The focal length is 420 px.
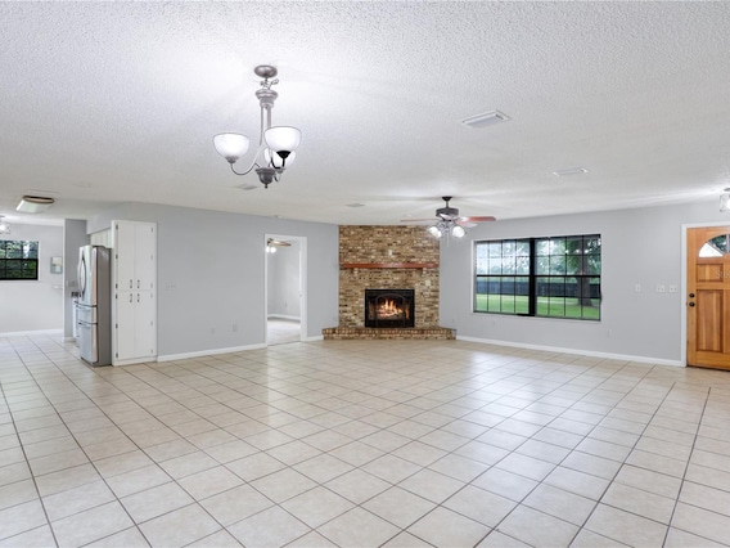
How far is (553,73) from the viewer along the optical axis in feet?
7.57

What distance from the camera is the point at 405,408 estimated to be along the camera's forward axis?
4.31 m

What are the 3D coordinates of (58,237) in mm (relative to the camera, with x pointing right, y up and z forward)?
(-7233, 864, 9568)

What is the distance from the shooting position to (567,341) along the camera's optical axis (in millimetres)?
7452

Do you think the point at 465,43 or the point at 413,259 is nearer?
the point at 465,43

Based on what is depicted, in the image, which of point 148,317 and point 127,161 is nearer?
point 127,161

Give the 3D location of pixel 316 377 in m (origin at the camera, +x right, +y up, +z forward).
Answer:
(-0.65, -1.39, 5.57)

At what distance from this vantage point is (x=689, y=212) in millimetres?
6355

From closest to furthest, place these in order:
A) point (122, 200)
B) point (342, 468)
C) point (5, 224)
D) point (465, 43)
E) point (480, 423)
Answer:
point (465, 43) < point (342, 468) < point (480, 423) < point (122, 200) < point (5, 224)

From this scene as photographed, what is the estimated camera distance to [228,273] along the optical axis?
7.30m

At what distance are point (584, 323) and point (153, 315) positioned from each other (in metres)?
7.10

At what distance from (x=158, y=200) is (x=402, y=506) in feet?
18.0

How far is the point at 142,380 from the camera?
5.32 metres

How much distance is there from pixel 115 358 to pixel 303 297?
358 cm

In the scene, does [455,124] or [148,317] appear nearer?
[455,124]

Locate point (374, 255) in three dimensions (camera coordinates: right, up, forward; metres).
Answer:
(0.20, 0.41, 9.10)

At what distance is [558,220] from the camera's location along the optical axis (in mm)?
7613

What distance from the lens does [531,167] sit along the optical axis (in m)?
4.27

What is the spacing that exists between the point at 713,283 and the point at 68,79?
7881mm

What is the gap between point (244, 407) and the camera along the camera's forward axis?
14.1ft

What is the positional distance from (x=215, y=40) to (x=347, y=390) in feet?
13.0

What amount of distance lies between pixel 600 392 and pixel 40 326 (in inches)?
436

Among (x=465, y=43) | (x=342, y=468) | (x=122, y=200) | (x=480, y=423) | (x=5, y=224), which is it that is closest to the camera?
(x=465, y=43)
